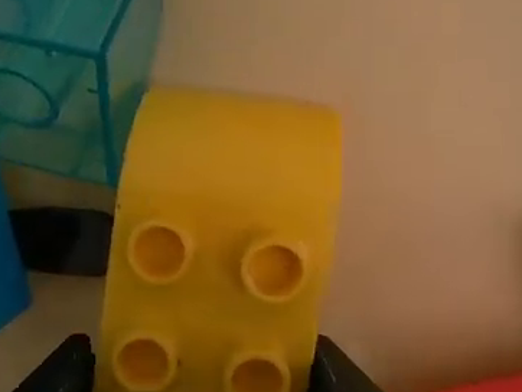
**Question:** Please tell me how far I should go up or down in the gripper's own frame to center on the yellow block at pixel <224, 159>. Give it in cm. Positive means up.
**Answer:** 3.7

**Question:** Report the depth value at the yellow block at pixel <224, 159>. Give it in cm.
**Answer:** 8.2

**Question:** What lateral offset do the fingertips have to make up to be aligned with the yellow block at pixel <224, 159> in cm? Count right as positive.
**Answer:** 0.4

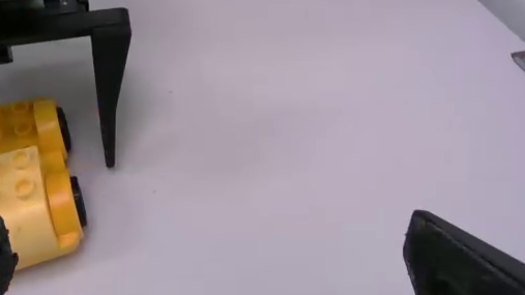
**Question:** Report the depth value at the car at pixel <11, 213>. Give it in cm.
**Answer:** 17.9

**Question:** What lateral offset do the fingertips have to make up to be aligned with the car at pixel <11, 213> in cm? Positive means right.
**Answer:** -8.7

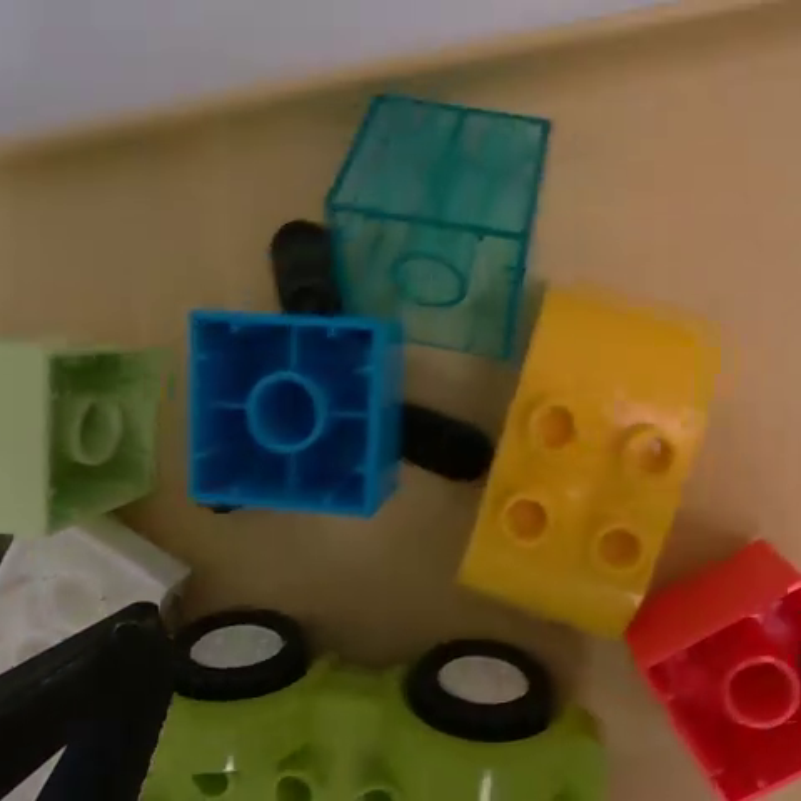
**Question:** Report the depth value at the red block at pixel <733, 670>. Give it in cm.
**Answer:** 11.0

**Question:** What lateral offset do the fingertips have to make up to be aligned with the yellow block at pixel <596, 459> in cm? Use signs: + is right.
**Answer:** 1.9

